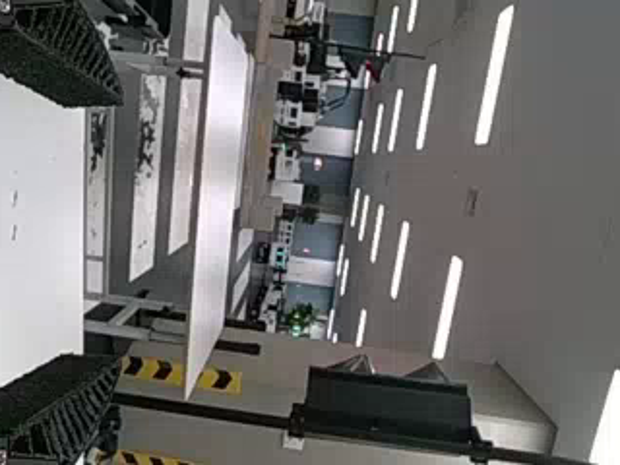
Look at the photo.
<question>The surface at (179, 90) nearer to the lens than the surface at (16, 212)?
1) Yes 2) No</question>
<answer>2</answer>
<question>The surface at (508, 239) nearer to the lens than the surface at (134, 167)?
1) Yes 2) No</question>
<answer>2</answer>
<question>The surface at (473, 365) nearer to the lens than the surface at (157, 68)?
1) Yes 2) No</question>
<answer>2</answer>
